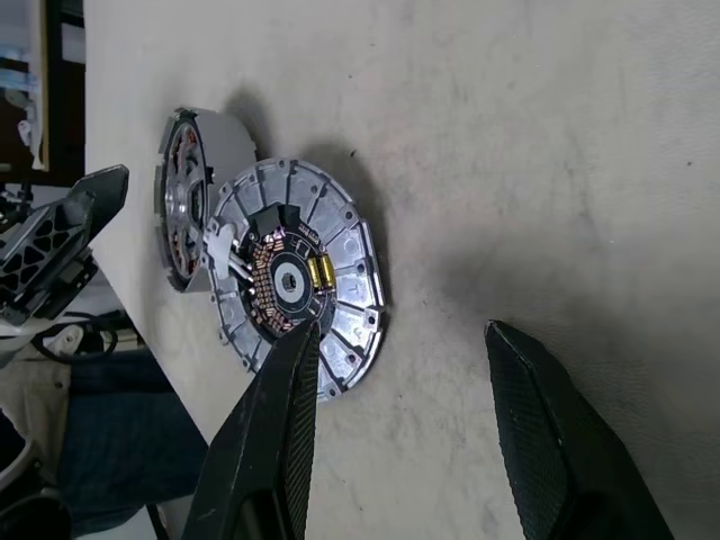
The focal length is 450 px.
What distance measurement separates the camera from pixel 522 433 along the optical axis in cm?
7.6

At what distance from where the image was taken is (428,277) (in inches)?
4.57

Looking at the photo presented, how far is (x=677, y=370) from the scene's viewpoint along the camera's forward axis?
76mm

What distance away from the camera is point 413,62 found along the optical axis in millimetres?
116

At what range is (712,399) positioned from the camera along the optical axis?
0.072 metres

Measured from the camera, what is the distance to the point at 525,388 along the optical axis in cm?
7.5

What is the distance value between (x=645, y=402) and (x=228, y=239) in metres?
0.134

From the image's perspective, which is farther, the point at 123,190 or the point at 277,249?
the point at 123,190

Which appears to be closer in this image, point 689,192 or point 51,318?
point 689,192

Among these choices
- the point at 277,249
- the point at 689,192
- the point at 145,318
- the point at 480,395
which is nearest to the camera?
the point at 689,192

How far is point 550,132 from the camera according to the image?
0.089 metres

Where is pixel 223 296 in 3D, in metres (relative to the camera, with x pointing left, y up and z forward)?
(0.051, -0.010, 0.172)

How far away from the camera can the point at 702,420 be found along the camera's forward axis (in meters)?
0.073

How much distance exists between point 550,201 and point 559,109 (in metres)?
0.018

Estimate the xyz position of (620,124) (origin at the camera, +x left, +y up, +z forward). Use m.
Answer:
(-0.048, 0.026, 0.079)

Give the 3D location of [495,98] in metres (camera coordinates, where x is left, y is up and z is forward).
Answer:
(-0.032, 0.038, 0.098)

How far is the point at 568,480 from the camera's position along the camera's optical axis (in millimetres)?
62

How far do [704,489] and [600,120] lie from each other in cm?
6.7

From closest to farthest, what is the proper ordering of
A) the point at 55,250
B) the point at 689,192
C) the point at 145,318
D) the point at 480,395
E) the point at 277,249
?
the point at 689,192 → the point at 480,395 → the point at 277,249 → the point at 55,250 → the point at 145,318

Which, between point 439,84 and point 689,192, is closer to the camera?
point 689,192

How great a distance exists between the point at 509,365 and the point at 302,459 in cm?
4.1

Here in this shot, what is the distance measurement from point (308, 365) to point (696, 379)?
0.068 metres
